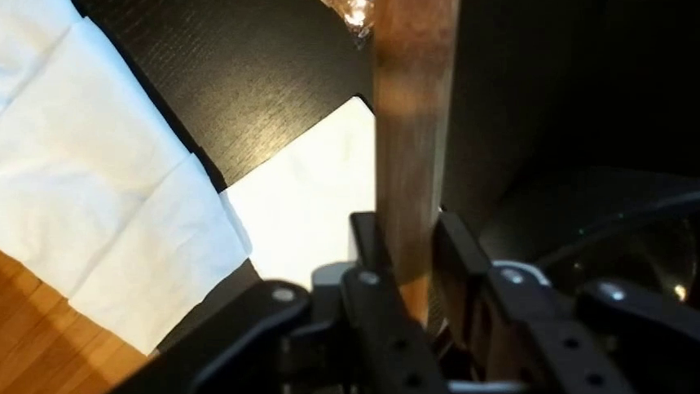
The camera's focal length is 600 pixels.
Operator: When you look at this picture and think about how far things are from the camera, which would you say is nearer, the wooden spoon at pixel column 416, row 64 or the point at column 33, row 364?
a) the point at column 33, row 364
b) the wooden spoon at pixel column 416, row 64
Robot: b
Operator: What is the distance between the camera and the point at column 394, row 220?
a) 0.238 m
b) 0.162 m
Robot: b
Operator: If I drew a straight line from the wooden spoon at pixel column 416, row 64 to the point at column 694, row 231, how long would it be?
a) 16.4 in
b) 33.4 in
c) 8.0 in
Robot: a
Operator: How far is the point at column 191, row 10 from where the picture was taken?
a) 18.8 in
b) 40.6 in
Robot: a
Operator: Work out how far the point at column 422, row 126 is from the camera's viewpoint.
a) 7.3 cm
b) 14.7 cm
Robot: b
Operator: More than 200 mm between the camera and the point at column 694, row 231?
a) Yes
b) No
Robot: a
